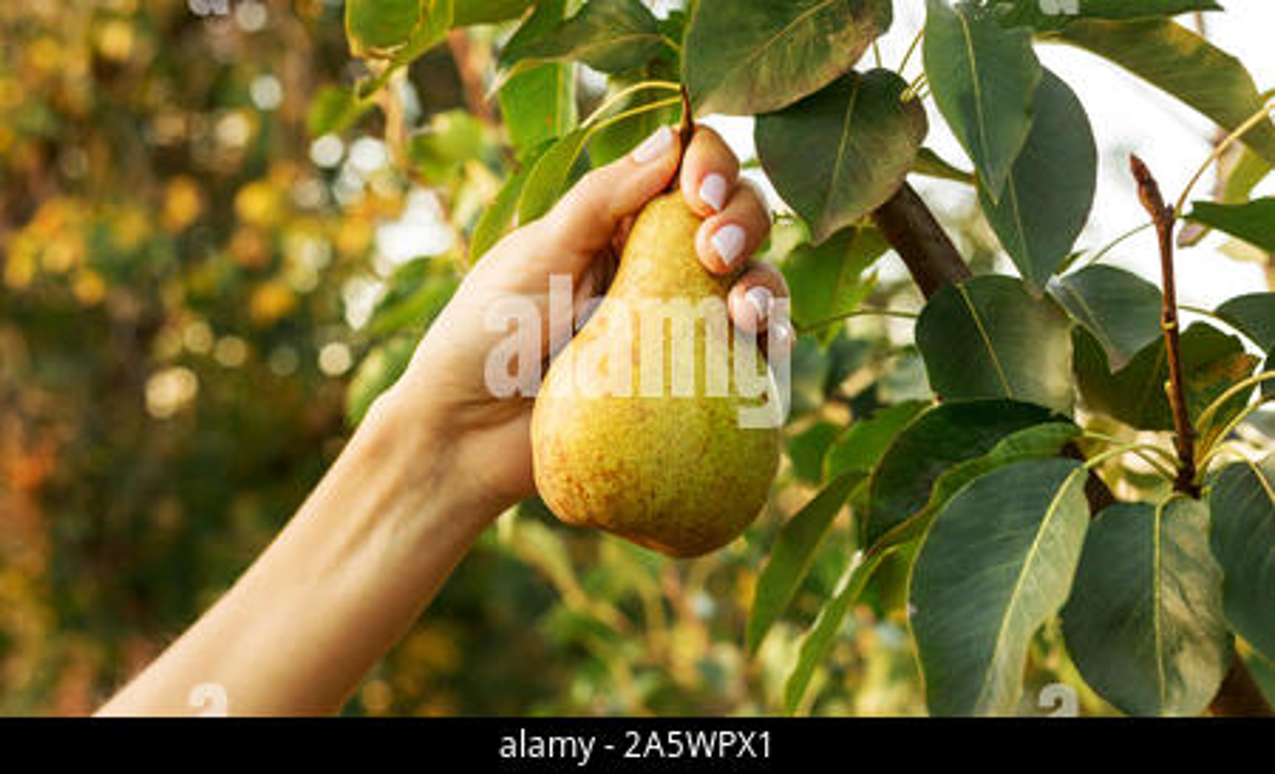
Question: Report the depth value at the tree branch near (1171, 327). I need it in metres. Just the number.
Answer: 0.581

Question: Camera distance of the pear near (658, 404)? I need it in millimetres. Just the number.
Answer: 610

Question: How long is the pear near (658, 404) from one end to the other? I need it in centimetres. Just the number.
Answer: 11.0

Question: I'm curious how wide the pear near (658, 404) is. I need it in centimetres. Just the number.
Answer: 7.6

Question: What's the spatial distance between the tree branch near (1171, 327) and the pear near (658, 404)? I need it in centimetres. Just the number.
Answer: 15.5

